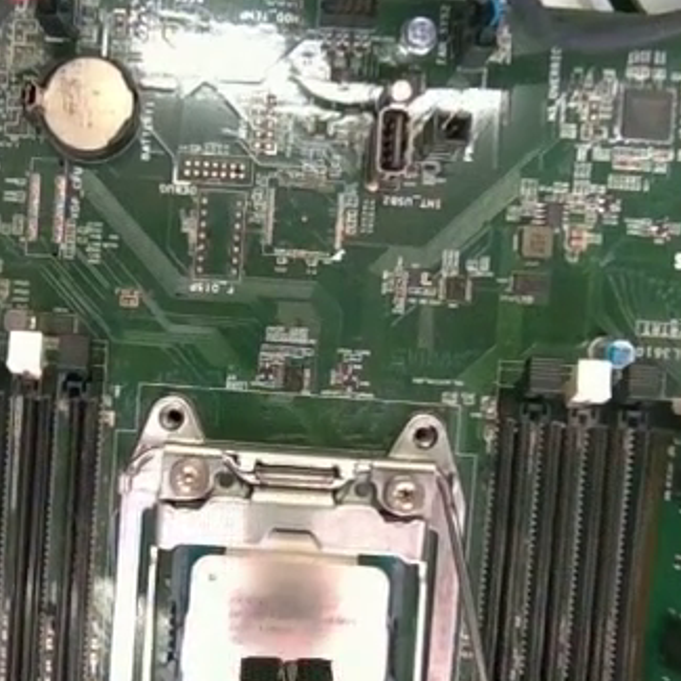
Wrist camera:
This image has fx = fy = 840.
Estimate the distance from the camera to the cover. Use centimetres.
17.8cm

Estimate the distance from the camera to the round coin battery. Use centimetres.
17.7cm

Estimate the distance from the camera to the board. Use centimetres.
18.3cm

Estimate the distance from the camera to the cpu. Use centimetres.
17.7cm

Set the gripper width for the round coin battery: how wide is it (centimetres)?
2.2cm

